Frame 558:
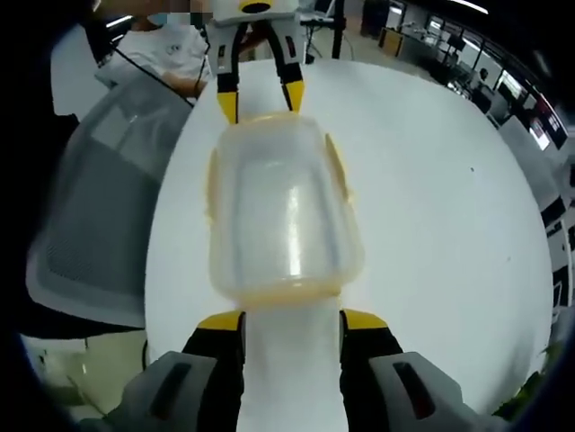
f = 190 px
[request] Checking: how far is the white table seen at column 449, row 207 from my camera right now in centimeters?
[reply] 22cm
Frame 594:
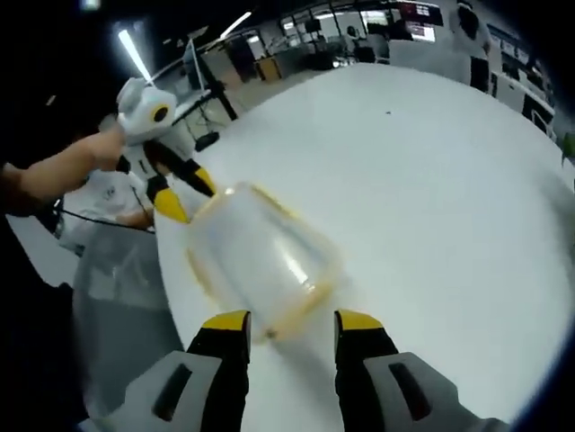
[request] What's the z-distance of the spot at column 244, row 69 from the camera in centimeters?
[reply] 394cm
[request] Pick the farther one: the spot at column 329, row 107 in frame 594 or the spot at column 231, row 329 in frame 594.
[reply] The spot at column 329, row 107 in frame 594
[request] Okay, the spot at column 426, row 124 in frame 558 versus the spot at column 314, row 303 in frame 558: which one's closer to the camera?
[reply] The spot at column 314, row 303 in frame 558
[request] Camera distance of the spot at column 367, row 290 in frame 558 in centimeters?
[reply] 18cm
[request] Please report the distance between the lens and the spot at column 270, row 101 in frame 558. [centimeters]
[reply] 32cm
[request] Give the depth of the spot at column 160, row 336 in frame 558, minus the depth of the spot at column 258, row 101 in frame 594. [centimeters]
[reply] -300cm
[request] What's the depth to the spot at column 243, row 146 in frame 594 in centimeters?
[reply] 46cm
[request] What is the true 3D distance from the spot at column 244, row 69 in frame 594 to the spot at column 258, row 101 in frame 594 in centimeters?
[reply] 212cm
